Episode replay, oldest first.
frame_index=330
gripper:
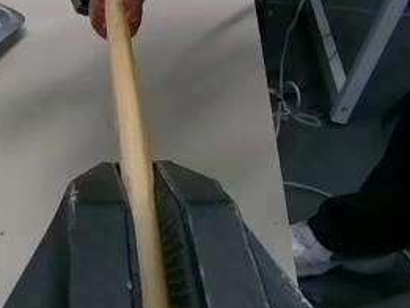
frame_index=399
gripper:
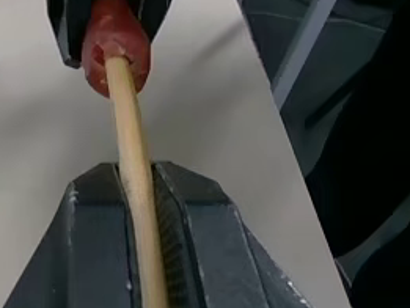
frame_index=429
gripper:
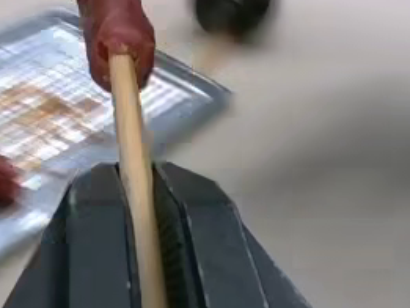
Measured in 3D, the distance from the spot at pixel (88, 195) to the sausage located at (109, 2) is 6.9 centimeters.
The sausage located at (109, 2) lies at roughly 13.7 centimeters from the camera.
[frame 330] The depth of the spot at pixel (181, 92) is 29.7 centimeters.
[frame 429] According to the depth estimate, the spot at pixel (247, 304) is 6.8 centimeters from the camera.
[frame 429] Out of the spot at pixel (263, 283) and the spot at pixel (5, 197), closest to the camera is the spot at pixel (263, 283).
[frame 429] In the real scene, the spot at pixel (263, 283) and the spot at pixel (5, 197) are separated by 20.1 centimeters, point to point.
